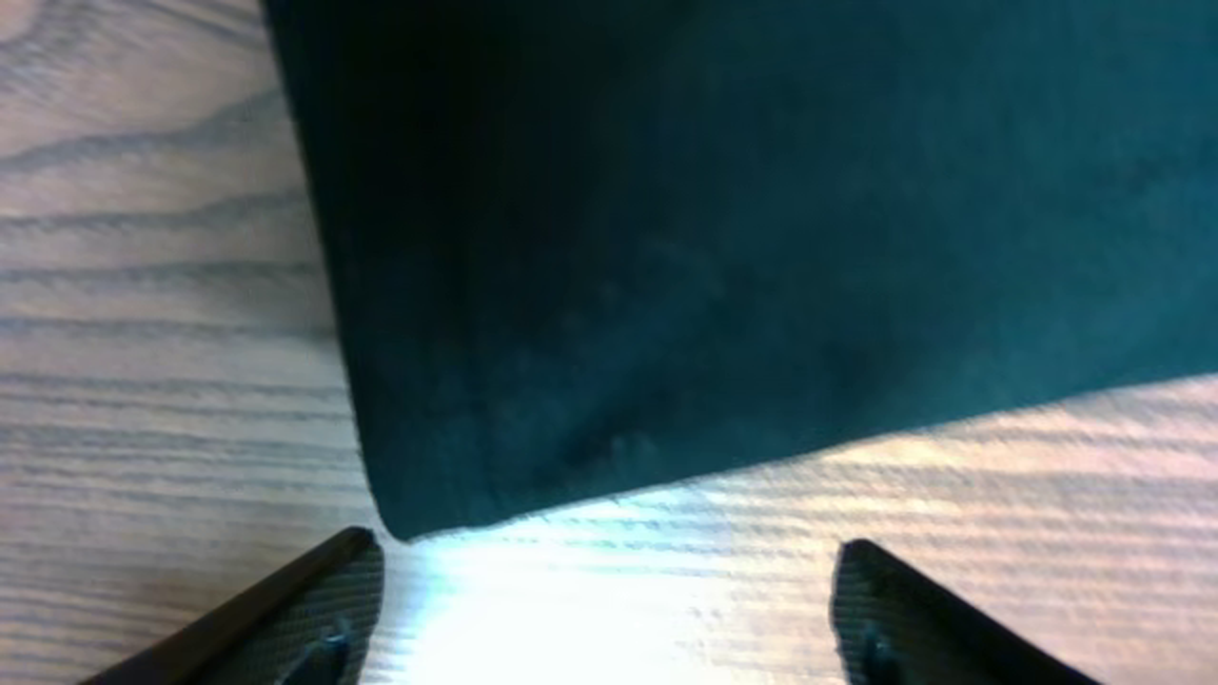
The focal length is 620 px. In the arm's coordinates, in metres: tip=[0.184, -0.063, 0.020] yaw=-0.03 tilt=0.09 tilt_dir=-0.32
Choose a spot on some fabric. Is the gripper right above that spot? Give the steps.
Fabric: pixel (737, 234)
Spot straight below the gripper: (592, 436)
Error right in the picture ≈ 0.025 m
Error up in the picture ≈ 0.042 m
Picture right, in the arm's axes = (cos(yaw), sin(yaw)) = (cos(-0.03), sin(-0.03)) = (1.000, -0.030)
Picture up, in the arm's axes = (-sin(yaw), cos(yaw)) = (0.030, 1.000)
Move = error right × picture right + error up × picture up = 0.025 × (1.000, -0.030) + 0.042 × (0.030, 1.000) = (0.026, 0.041) m
New position = tip + move = (0.184, -0.063) + (0.026, 0.041) = (0.210, -0.022) m
Distance to move = √(0.026² + 0.041²) = 0.049 m
Lined up (within 0.02 m)? 0.049 ≥ 0.02, so no
